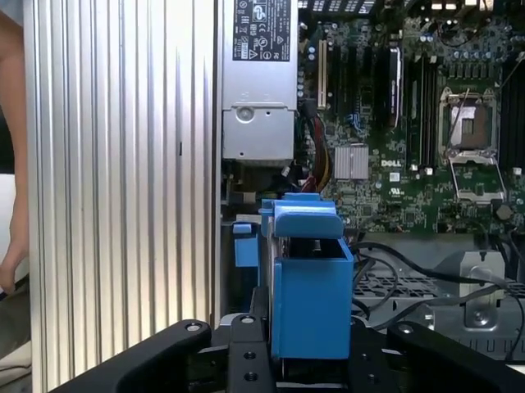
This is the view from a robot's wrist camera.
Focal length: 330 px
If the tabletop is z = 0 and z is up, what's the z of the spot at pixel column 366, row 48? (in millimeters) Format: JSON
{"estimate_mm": 24}
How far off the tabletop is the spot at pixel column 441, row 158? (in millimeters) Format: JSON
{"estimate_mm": 19}
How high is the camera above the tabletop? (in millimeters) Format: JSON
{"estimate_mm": 446}
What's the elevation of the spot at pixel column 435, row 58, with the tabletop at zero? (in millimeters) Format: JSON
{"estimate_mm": 41}
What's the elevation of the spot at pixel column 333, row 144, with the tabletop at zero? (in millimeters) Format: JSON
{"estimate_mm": 19}
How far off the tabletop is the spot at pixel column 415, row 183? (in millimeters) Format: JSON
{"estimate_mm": 16}
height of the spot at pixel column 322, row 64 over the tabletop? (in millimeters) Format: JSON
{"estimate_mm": 28}
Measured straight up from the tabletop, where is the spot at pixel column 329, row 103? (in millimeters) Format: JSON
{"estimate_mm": 20}
